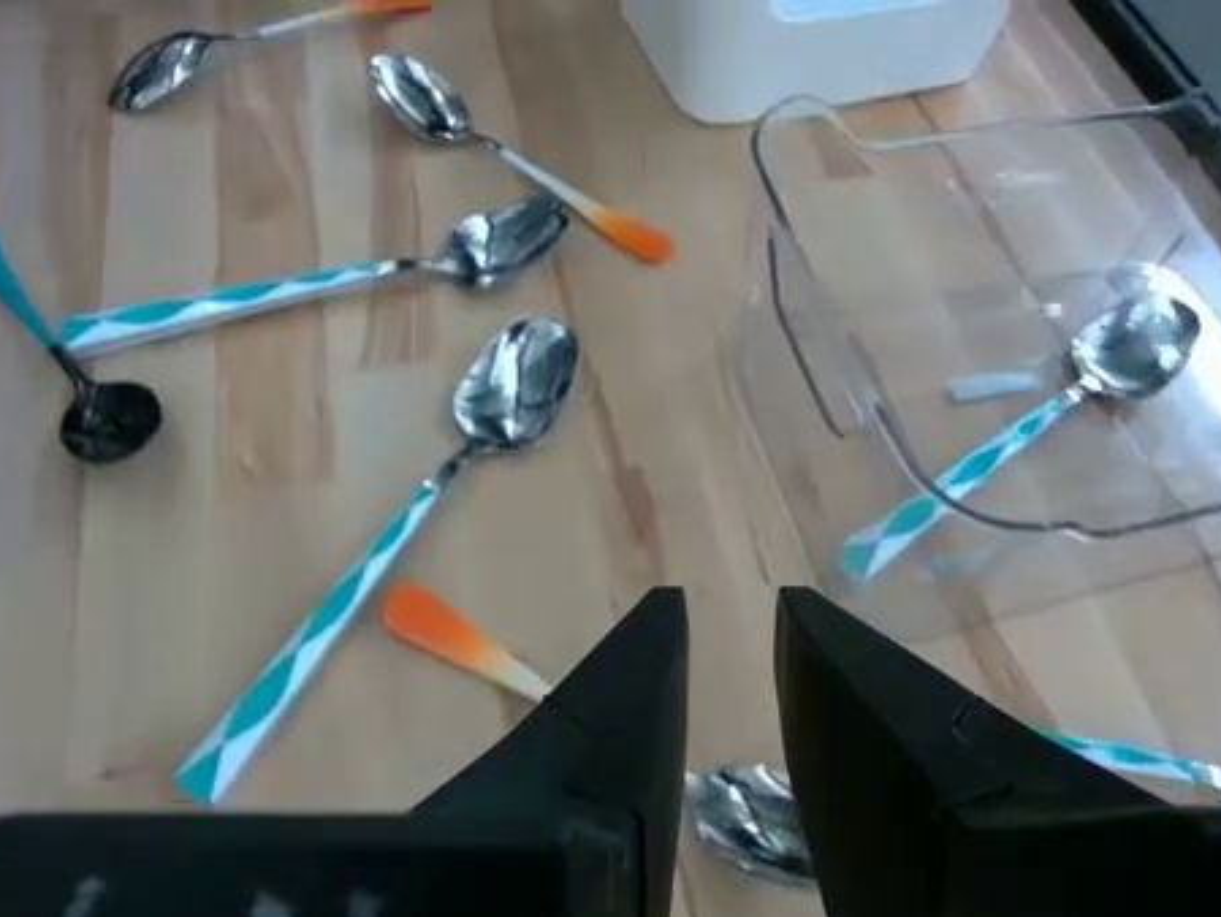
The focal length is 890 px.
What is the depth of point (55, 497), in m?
0.308
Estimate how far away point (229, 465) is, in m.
0.321
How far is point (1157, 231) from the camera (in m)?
0.437
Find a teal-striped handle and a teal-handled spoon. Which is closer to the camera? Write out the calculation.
Teal-striped handle: at (245, 728), depth: about 26.8 cm
Teal-handled spoon: at (516, 383), depth: about 32.8 cm
Comparison: 26.8 < 32.8
Closer to the camera: teal-striped handle
